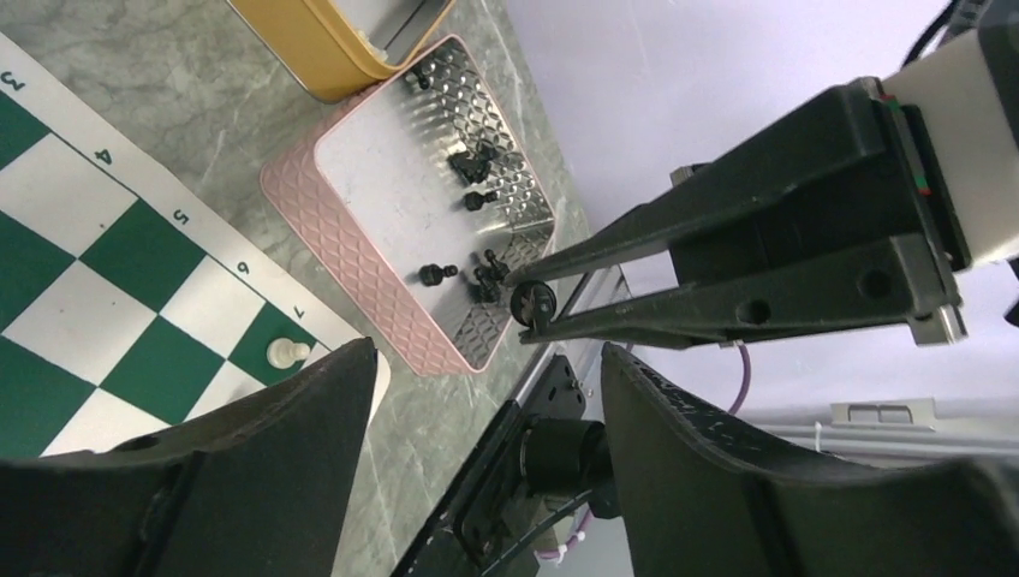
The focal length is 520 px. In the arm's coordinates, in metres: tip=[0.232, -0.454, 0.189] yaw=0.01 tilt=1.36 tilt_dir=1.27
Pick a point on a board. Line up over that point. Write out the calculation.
Board: pixel (150, 303)
Spot straight below the gripper: (204, 388)
Error right in the picture ≈ -0.031 m
Error up in the picture ≈ 0.034 m
Picture right, in the arm's axes = (cos(yaw), sin(yaw)) = (cos(0.01), sin(0.01)) = (1.000, 0.010)
Picture up, in the arm's axes = (-sin(yaw), cos(yaw)) = (-0.010, 1.000)
Move = error right × picture right + error up × picture up = -0.031 × (1.000, 0.010) + 0.034 × (-0.010, 1.000) = (-0.031, 0.034) m
Target = tip + move = (0.232, -0.454) + (-0.031, 0.034) = (0.201, -0.420) m
Distance to move = √((-0.031)² + 0.034²) = 0.046 m
Lined up before moving (within 0.02 m)? 0.046 ≥ 0.02, so no
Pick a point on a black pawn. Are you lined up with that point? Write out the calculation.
Black pawn: pixel (433, 273)
Spot straight below the gripper: (204, 388)
Error right in the picture ≈ 0.132 m
Error up in the picture ≈ 0.094 m
Picture right, in the arm's axes = (cos(yaw), sin(yaw)) = (cos(0.01), sin(0.01)) = (1.000, 0.010)
Picture up, in the arm's axes = (-sin(yaw), cos(yaw)) = (-0.010, 1.000)
Move = error right × picture right + error up × picture up = 0.132 × (1.000, 0.010) + 0.094 × (-0.010, 1.000) = (0.131, 0.095) m
Target = tip + move = (0.232, -0.454) + (0.131, 0.095) = (0.363, -0.359) m
Distance to move = √(0.131² + 0.095²) = 0.162 m
Lined up (within 0.02 m)? 0.162 ≥ 0.02, so no
